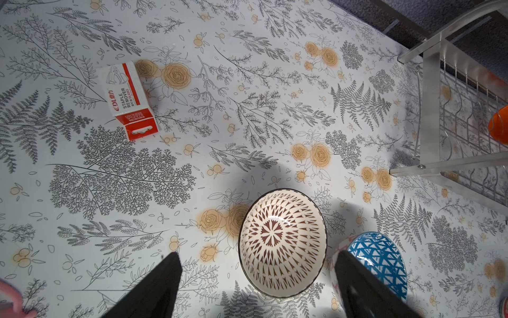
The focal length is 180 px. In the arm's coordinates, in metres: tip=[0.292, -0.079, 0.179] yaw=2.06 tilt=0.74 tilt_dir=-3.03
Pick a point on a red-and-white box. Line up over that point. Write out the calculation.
Red-and-white box: pixel (119, 78)
Spot straight below the gripper: (219, 222)
Offset right in the picture: about -0.129 m
Offset up in the picture: about 0.163 m
Picture right, in the arm's axes = (cos(yaw), sin(yaw)) = (cos(2.06), sin(2.06)) = (-0.470, 0.883)
Picture up, in the arm's axes = (-sin(yaw), cos(yaw)) = (-0.883, -0.470)
Move = offset right * picture right + offset up * picture up = -0.129 * (-0.470, 0.883) + 0.163 * (-0.883, -0.470) = (-0.083, -0.191) m
Goal = tip + move = (0.292, -0.079) + (-0.083, -0.191) = (0.209, -0.270) m
Distance to move = sqrt((-0.083)^2 + (-0.191)^2) = 0.208 m
Lined up before the move (within 0.02 m)? 0.208 >= 0.02, so no
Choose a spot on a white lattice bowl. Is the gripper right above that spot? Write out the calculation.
White lattice bowl: pixel (283, 233)
Spot straight below the gripper: (219, 222)
Offset right in the picture: about 0.089 m
Offset up in the picture: about -0.017 m
Picture right, in the arm's axes = (cos(yaw), sin(yaw)) = (cos(2.06), sin(2.06)) = (-0.470, 0.883)
Picture up, in the arm's axes = (-sin(yaw), cos(yaw)) = (-0.883, -0.470)
Move = offset right * picture right + offset up * picture up = 0.089 * (-0.470, 0.883) + (-0.017) * (-0.883, -0.470) = (-0.027, 0.087) m
Goal = tip + move = (0.292, -0.079) + (-0.027, 0.087) = (0.265, 0.008) m
Distance to move = sqrt((-0.027)^2 + 0.087^2) = 0.091 m
Lined up (within 0.02 m)? 0.091 >= 0.02, so no
